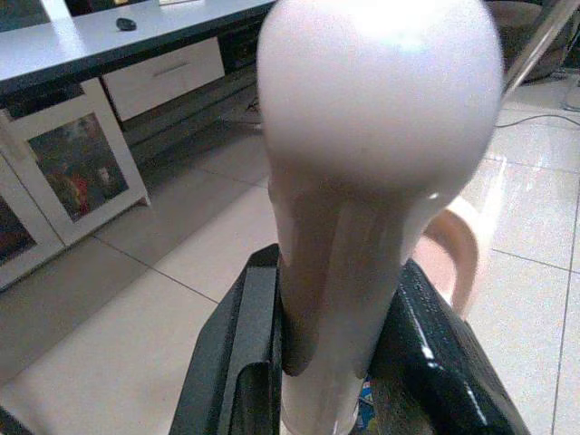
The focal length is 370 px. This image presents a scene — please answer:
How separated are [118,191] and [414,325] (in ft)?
4.377

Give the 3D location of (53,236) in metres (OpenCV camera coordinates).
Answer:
(-0.722, 0.055, 1.102)

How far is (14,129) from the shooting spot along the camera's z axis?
0.942 m

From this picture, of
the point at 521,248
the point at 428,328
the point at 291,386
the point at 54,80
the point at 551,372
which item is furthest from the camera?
the point at 521,248

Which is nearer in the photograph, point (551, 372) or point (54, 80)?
point (54, 80)

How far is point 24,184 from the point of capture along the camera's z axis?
0.998 m

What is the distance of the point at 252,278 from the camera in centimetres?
7.1

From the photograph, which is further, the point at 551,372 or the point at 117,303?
the point at 117,303

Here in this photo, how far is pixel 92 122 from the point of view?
3.640 feet

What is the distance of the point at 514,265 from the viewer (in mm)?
910

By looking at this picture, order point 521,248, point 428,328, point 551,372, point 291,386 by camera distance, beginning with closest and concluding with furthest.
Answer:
1. point 428,328
2. point 291,386
3. point 551,372
4. point 521,248

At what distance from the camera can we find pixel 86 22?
0.768 meters

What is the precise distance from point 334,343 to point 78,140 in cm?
123.5

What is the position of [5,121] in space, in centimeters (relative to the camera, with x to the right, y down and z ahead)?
(-72.3, -24.3, 92.1)

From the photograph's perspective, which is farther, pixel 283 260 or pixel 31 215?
pixel 31 215

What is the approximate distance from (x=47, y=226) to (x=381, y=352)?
4.120ft

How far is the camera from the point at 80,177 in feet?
3.686

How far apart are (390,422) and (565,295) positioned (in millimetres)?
990

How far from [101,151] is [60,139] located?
12.8 cm

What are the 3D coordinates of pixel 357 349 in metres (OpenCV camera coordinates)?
(0.012, 0.025, 0.068)

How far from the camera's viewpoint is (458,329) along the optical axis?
6.2 cm

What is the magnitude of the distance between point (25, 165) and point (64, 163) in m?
0.103

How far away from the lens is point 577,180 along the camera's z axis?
1125 millimetres
